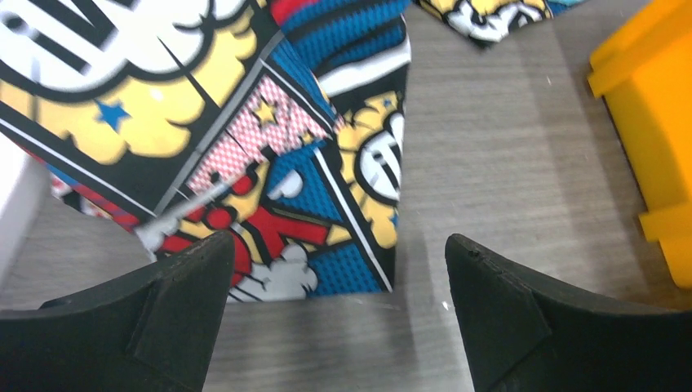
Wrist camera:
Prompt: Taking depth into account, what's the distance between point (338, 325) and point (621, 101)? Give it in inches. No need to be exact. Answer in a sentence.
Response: Taking depth into account, point (338, 325) and point (621, 101) are 8 in apart.

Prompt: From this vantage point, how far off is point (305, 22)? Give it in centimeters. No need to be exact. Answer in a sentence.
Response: The range from the camera to point (305, 22) is 18 cm.

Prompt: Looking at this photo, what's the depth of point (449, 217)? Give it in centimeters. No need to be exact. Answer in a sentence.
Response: Point (449, 217) appears at a camera distance of 18 cm.

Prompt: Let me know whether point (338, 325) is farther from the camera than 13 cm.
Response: yep

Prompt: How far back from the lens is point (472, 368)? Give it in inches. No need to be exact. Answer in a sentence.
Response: The camera sees point (472, 368) at a depth of 5 in.

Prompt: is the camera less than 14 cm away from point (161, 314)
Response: yep

